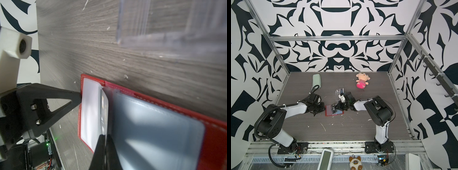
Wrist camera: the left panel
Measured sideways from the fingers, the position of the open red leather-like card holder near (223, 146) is 0.059 meters to the right.
